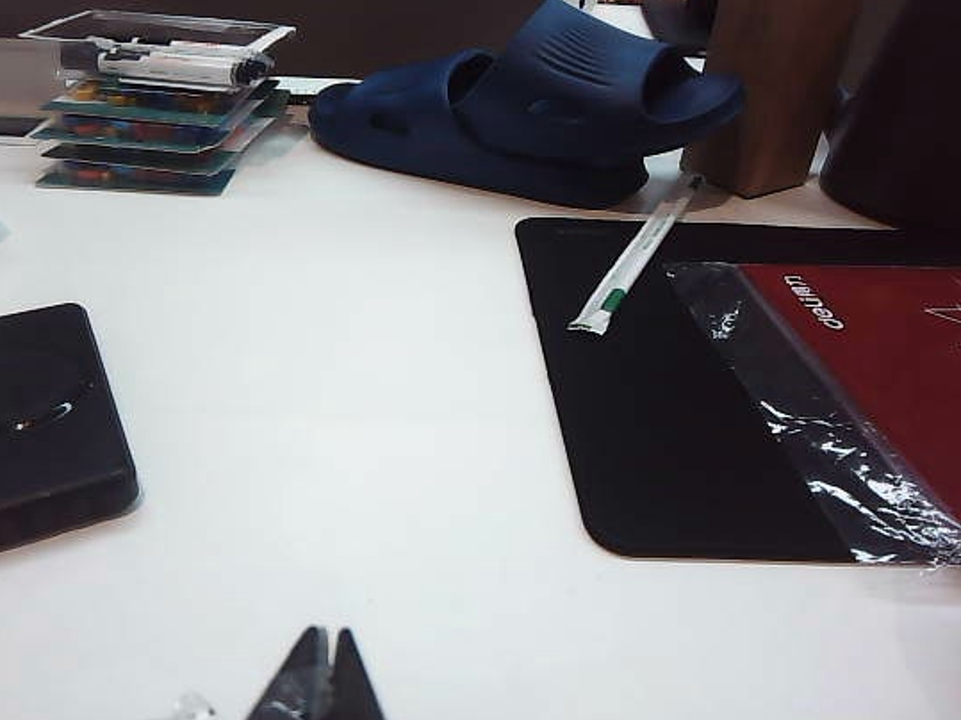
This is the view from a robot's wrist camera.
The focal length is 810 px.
Question: Which way should the red packet at x=865, y=330 slide to get closer to the centre of the photo, left or right?
Answer: left

Question: Suppose the power bank at x=24, y=425 stays put and the red packet at x=865, y=330 gets nudged toward it. Seen from the camera, does the red packet at x=865, y=330 slide right or left?
Answer: left

Question: Cropping away the half of the image with the power bank at x=24, y=425, which half would be kept, right or left?
Answer: right

